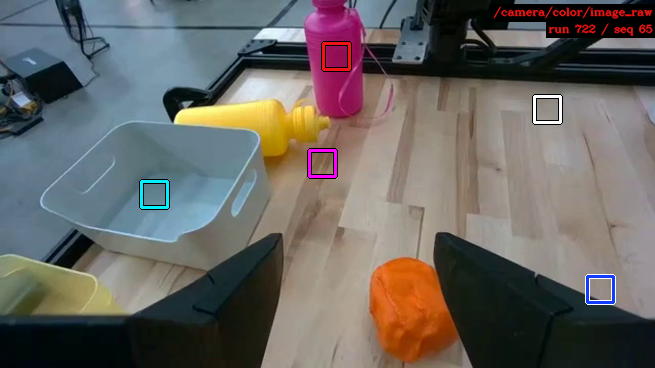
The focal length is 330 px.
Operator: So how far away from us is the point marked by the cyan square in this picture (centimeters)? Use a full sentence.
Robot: The range from the camera to the point marked by the cyan square is 41.5 cm.
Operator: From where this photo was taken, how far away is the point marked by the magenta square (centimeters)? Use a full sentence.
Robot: The camera sees the point marked by the magenta square at a depth of 42.9 cm.
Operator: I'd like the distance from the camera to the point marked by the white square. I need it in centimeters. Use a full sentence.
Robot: The distance from the camera to the point marked by the white square comes out to 45.2 cm.
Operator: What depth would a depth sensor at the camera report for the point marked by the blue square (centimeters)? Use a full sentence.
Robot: In camera coordinates, the point marked by the blue square has a depth of 28.3 cm.
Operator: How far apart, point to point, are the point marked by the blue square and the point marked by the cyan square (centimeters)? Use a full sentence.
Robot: distance from the point marked by the blue square to the point marked by the cyan square is roughly 48.0 cm
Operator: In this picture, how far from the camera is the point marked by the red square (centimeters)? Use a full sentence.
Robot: The camera is separated from the point marked by the red square by 41.9 cm.
